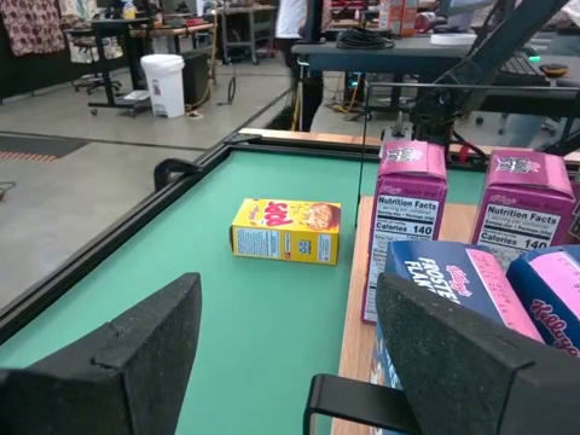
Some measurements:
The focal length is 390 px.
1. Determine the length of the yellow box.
11.9 centimetres
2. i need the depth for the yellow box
43.0 centimetres
